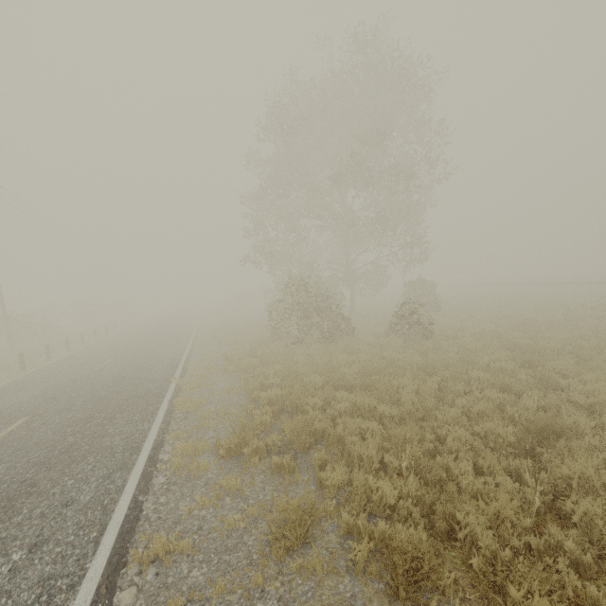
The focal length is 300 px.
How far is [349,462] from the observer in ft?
18.3

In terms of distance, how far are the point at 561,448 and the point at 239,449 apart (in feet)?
18.8

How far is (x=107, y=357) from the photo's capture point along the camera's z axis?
16031 millimetres

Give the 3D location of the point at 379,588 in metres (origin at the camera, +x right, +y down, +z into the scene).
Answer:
(0.83, 3.09, 3.28)

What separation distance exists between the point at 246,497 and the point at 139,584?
1.67 meters

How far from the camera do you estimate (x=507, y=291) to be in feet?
110

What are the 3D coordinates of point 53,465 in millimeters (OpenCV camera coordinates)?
(-4844, 3153, 5883)

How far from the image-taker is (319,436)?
6504 mm

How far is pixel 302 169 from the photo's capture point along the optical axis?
2166 cm

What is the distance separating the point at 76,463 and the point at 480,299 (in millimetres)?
29591

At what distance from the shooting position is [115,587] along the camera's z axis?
3.50 m

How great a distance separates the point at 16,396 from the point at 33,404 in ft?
6.48

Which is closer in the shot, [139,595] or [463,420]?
[139,595]

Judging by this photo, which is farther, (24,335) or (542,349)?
(24,335)

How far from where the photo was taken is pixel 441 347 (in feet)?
40.7

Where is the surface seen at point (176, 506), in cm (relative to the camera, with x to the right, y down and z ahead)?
(-201, 323, 481)

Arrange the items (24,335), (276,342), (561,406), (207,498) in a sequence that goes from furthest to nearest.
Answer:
(24,335) > (276,342) > (561,406) > (207,498)

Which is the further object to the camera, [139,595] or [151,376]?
[151,376]

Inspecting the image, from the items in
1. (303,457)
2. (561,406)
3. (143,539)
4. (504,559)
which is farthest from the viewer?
(561,406)

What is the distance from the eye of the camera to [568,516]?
4.03 meters
